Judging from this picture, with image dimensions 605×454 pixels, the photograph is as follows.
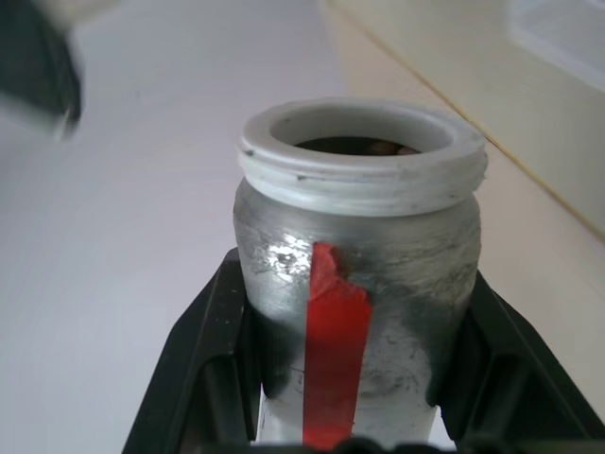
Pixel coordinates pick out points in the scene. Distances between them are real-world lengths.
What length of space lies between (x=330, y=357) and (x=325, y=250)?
0.020 m

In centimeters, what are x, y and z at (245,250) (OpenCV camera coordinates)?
(-1.1, 0.4, 6.5)

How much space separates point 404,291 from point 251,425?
4.0cm

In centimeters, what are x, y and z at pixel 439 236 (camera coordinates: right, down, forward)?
(2.1, 0.1, 5.7)

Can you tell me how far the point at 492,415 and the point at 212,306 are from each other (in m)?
0.054

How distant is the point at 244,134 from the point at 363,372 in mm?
46

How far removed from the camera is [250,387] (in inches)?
2.70

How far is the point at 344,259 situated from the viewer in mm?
56

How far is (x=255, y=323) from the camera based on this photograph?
70 mm

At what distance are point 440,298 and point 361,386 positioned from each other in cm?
2.1

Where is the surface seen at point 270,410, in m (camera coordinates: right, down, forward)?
(-0.008, 0.039, 0.079)

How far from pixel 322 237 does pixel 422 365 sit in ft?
0.103

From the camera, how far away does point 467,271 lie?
0.063 metres

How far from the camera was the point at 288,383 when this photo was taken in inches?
2.78

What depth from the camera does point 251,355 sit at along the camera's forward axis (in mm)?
70

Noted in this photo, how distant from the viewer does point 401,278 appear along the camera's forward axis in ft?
0.187

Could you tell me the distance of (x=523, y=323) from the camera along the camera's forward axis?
0.066 m

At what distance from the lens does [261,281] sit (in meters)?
0.063
